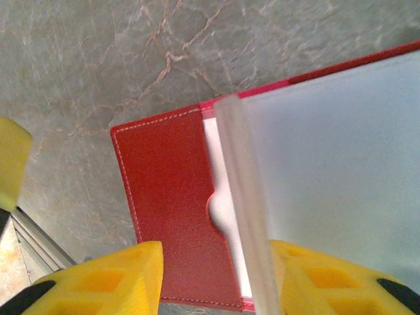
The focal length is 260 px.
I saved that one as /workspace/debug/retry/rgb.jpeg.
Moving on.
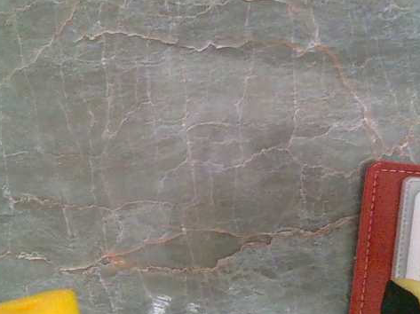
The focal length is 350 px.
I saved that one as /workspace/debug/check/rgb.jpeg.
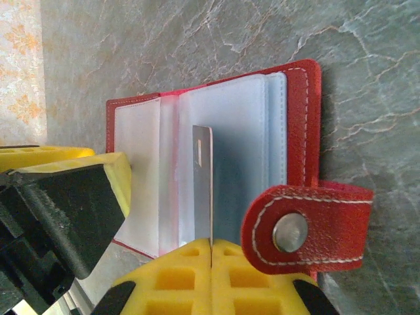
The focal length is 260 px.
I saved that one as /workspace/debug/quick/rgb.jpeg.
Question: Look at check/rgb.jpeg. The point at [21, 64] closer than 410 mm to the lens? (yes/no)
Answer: Yes

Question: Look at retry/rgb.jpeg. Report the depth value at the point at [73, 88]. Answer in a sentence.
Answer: Measured from the camera, the point at [73, 88] is 199 mm away.

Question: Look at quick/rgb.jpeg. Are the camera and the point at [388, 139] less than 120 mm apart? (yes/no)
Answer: Yes

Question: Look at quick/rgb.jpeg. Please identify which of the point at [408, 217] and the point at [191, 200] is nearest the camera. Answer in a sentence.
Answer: Between the point at [191, 200] and the point at [408, 217], the nearer to the camera turns out to be the point at [408, 217].

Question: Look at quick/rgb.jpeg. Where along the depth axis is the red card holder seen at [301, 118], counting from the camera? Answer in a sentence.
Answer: Measured from the camera, the red card holder seen at [301, 118] is 87 mm away.

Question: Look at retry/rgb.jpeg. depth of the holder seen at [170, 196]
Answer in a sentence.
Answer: The camera is separated from the holder seen at [170, 196] by 133 mm.

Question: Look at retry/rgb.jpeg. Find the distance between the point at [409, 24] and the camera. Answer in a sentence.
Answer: The distance between the lens and the point at [409, 24] is 69 mm.

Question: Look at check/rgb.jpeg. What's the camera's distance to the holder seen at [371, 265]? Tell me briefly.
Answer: The holder seen at [371, 265] sits 131 mm from the camera.

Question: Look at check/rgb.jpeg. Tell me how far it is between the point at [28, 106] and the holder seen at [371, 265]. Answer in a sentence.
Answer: A straight line from the point at [28, 106] to the holder seen at [371, 265] would be 163 mm long.

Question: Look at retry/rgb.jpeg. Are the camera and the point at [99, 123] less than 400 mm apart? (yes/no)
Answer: Yes

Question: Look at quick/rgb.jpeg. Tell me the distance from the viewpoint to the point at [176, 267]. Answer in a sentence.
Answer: The camera sees the point at [176, 267] at a depth of 71 mm.

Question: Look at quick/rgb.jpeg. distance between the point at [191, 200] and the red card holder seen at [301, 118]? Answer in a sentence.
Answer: The real-world distance between the point at [191, 200] and the red card holder seen at [301, 118] is approximately 69 mm.

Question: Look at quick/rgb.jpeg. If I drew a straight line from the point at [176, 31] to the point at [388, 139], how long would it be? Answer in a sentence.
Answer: The distance of the point at [176, 31] from the point at [388, 139] is about 128 mm.

